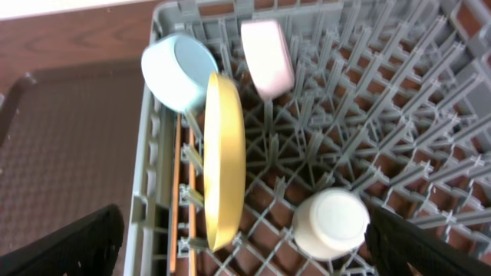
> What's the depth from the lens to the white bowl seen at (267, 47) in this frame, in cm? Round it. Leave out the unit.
32
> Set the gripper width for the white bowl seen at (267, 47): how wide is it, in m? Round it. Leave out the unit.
0.06
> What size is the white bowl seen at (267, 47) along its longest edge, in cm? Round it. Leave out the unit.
10
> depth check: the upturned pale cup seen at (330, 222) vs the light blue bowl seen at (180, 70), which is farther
light blue bowl
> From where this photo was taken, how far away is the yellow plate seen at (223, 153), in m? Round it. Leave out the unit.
0.19
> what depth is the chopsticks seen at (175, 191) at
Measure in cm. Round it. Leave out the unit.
36
